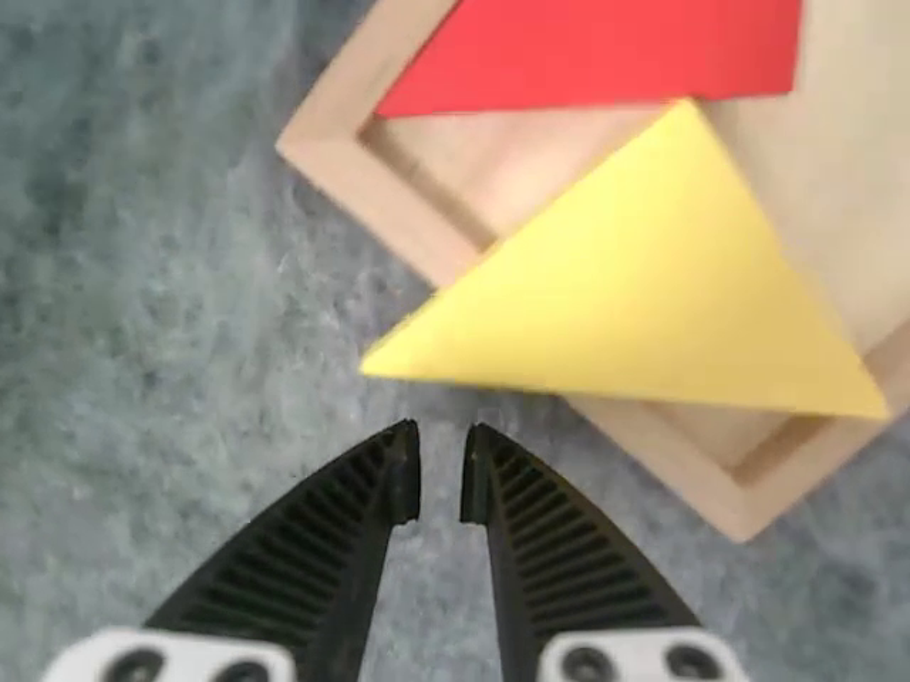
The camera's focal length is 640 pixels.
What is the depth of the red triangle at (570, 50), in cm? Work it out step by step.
True size ≈ 6.3 cm
Endpoints: (413, 59), (796, 39)
Size in the image = √((796 − 413)² + (59 − 39)²) = 384 px
Depth = focal length × true size ÷ size in the image = 640 × 6.3 ÷ 384 = 10.5 cm
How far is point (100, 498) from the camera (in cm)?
13.9
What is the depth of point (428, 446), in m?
0.137
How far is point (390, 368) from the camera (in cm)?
11.2
